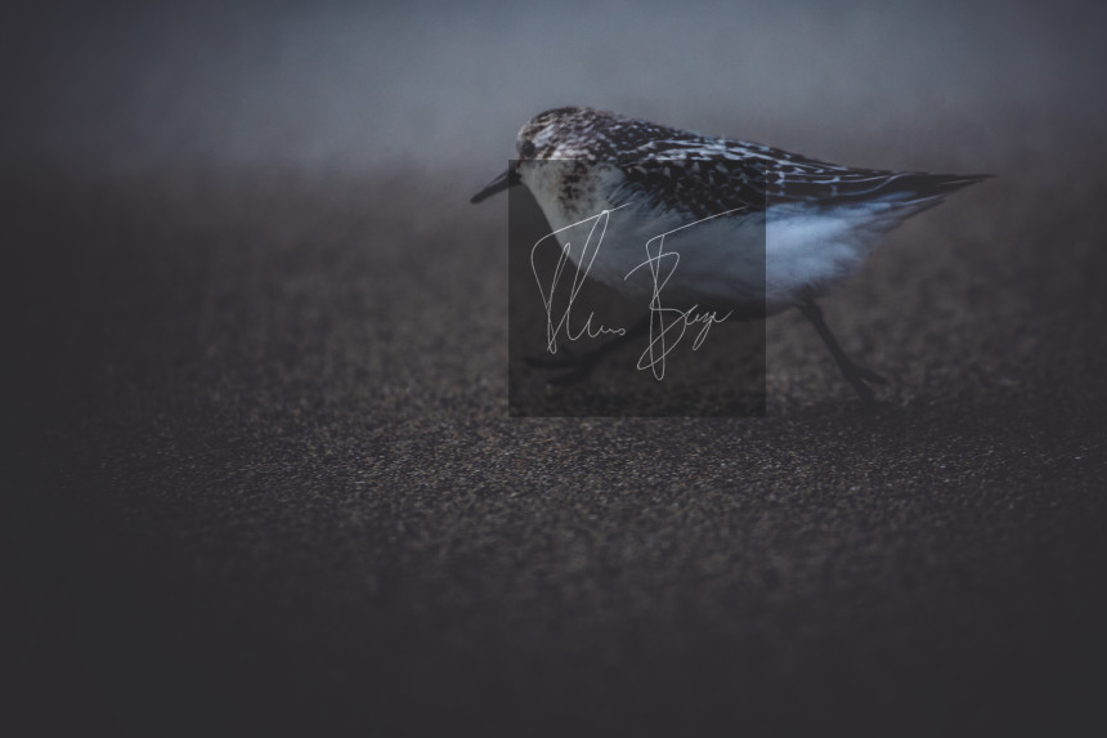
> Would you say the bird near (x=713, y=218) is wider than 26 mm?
Yes.
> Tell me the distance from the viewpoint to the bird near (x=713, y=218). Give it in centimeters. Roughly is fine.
49 cm.
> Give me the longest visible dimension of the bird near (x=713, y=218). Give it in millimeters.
180 mm.
